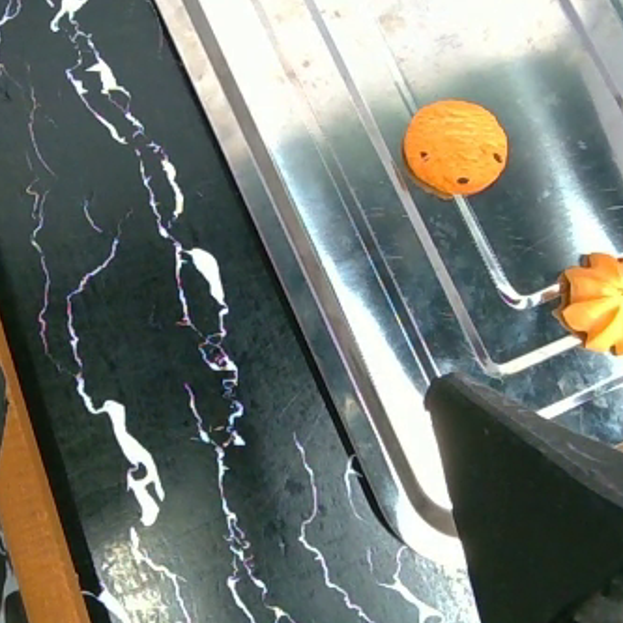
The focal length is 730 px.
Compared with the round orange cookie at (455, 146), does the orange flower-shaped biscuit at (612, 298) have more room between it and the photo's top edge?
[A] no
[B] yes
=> [B]
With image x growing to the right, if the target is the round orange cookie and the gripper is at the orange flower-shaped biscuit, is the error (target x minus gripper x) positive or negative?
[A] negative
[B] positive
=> [A]
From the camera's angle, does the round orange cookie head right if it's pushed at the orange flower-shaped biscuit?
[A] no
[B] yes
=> [B]
